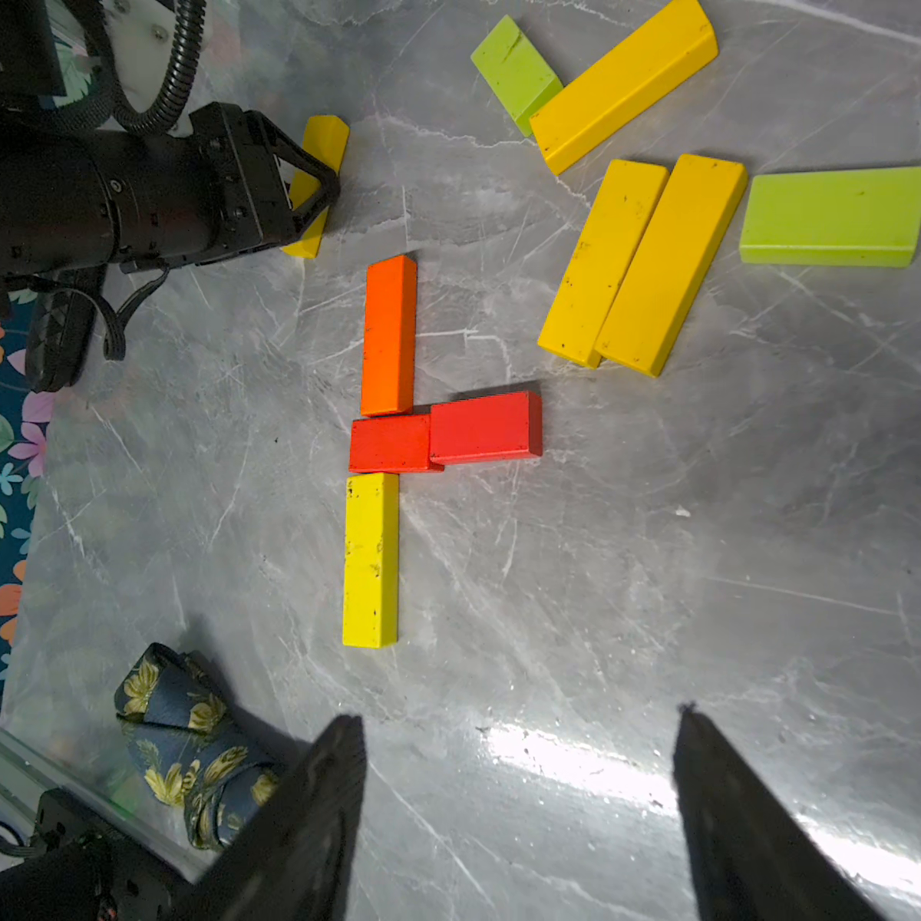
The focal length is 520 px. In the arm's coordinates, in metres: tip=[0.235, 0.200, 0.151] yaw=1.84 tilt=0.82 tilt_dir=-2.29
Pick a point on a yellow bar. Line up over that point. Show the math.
Yellow bar: at (631, 186)
Going straight down, the gripper lands at: (676, 642)
Error right in the picture ≈ -0.007 m
Error up in the picture ≈ 0.191 m
Picture right, in the arm's axes = (cos(yaw), sin(yaw)) = (cos(1.84), sin(1.84)) = (-0.266, 0.964)
Picture up, in the arm's axes = (-sin(yaw), cos(yaw)) = (-0.964, -0.266)
Move = error right × picture right + error up × picture up = -0.007 × (-0.266, 0.964) + 0.191 × (-0.964, -0.266) = (-0.182, -0.058) m
Goal = tip + move = (0.235, 0.200) + (-0.182, -0.058) = (0.053, 0.142) m
Distance to move = √((-0.182)² + (-0.058)²) = 0.191 m
Lined up before moving (within 0.02 m)? 0.191 ≥ 0.02, so no
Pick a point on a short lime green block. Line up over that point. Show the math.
Short lime green block: at (820, 219)
Going straight down, the gripper lands at: (676, 642)
Error right in the picture ≈ 0.065 m
Error up in the picture ≈ 0.154 m
Picture right, in the arm's axes = (cos(yaw), sin(yaw)) = (cos(1.84), sin(1.84)) = (-0.266, 0.964)
Picture up, in the arm's axes = (-sin(yaw), cos(yaw)) = (-0.964, -0.266)
Move = error right × picture right + error up × picture up = 0.065 × (-0.266, 0.964) + 0.154 × (-0.964, -0.266) = (-0.166, 0.022) m
Goal = tip + move = (0.235, 0.200) + (-0.166, 0.022) = (0.069, 0.222) m
Distance to move = √((-0.166)² + 0.022²) = 0.167 m
Lined up before moving (within 0.02 m)? 0.167 ≥ 0.02, so no
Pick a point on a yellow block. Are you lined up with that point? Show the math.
Yellow block: at (692, 212)
Going straight down, the gripper lands at: (676, 642)
Error right in the picture ≈ 0.020 m
Error up in the picture ≈ 0.170 m
Picture right, in the arm's axes = (cos(yaw), sin(yaw)) = (cos(1.84), sin(1.84)) = (-0.266, 0.964)
Picture up, in the arm's axes = (-sin(yaw), cos(yaw)) = (-0.964, -0.266)
Move = error right × picture right + error up × picture up = 0.020 × (-0.266, 0.964) + 0.170 × (-0.964, -0.266) = (-0.169, -0.026) m
Goal = tip + move = (0.235, 0.200) + (-0.169, -0.026) = (0.066, 0.174) m
Distance to move = √((-0.169)² + (-0.026)²) = 0.171 m
Lined up (within 0.02 m)? 0.171 ≥ 0.02, so no
